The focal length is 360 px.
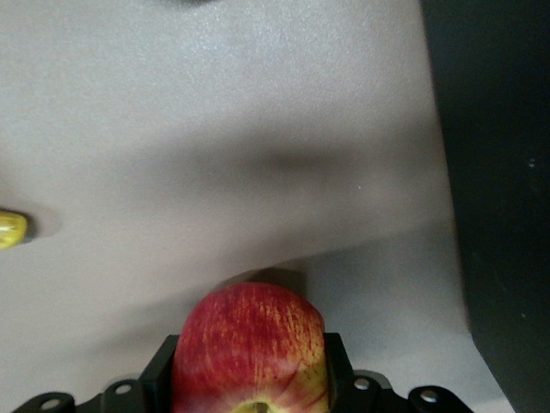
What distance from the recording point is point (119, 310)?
18.5cm

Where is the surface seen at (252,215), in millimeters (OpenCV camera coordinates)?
(-10, 4, 168)

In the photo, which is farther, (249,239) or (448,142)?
(249,239)

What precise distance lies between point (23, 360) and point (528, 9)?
26.4cm

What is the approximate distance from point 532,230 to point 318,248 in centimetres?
8.9

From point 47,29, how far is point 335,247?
6.02 inches

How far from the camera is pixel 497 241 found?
129mm

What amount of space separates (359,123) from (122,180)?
0.356ft

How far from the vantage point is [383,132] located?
0.509 feet

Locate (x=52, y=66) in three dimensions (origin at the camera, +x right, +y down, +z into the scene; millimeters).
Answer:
(-92, -57, 147)

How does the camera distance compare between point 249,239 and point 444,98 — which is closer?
point 444,98

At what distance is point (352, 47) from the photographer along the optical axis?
144 millimetres

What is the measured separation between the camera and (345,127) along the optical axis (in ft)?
0.507

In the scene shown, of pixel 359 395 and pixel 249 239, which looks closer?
pixel 359 395

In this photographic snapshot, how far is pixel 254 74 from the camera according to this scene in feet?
0.485

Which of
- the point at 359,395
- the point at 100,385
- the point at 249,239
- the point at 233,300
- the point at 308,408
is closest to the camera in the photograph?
the point at 359,395

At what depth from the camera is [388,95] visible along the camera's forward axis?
0.150 meters

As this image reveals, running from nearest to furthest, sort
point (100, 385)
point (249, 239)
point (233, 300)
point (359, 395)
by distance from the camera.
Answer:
point (359, 395), point (233, 300), point (249, 239), point (100, 385)

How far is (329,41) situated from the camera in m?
0.144

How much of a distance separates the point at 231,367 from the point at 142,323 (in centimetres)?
8.3

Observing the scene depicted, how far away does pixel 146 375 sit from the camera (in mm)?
121

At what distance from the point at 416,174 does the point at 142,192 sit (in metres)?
0.125

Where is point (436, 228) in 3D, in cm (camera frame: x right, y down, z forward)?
(7.7, 1.0, 16.9)
